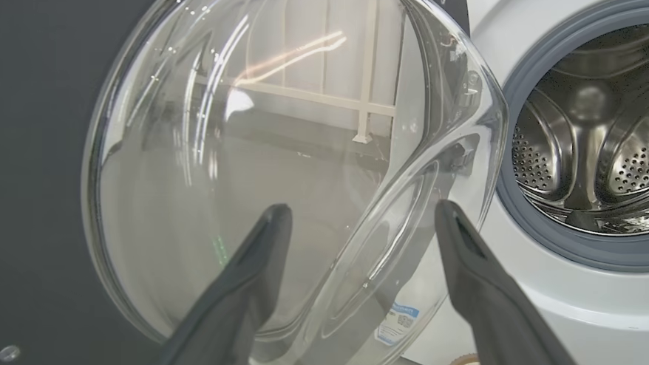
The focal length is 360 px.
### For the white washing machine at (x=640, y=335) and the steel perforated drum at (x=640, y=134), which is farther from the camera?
The steel perforated drum, I'd say.

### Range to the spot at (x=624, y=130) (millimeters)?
It's about 594 millimeters away.

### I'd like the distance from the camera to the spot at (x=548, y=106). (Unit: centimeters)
Estimated at 61.1 centimeters.

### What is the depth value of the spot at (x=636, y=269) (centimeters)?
Maybe 41.1 centimeters.

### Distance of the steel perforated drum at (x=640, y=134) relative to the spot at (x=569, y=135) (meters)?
My estimate is 0.118 meters.

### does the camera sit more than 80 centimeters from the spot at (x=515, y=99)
no

